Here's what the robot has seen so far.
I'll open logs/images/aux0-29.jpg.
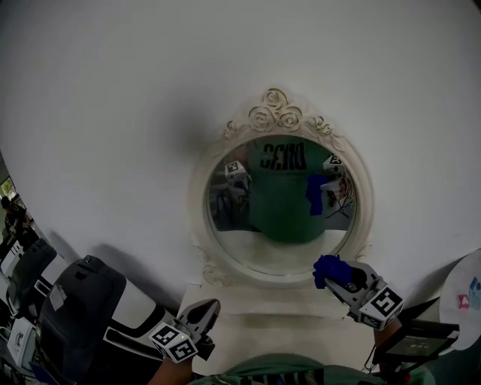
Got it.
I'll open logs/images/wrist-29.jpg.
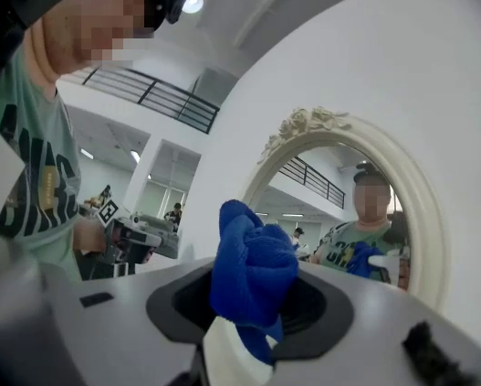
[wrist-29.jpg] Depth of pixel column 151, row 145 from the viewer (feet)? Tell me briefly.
Its depth is about 7.1 feet.
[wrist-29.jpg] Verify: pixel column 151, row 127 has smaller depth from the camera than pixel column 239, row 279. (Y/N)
N
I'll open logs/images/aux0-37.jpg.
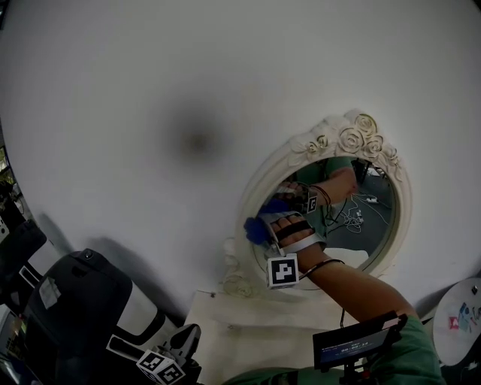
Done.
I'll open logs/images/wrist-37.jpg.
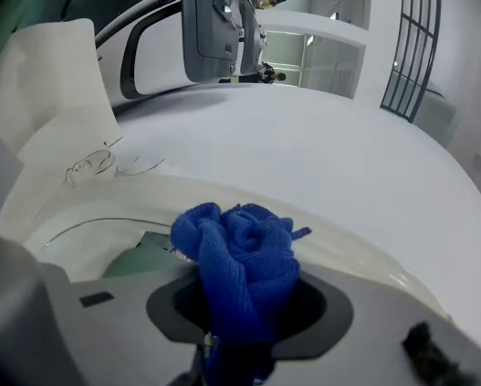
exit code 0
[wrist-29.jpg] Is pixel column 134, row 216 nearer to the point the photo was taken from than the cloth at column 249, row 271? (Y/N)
N
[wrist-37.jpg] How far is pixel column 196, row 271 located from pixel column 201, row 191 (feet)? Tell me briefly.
About 0.3 feet apart.
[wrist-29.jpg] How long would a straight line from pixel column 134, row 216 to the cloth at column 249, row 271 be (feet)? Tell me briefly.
About 1.3 feet.
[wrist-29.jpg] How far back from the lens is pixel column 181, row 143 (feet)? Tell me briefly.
Maybe 8.0 feet.
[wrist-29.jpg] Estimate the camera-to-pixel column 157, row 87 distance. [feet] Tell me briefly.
Its depth is about 7.6 feet.
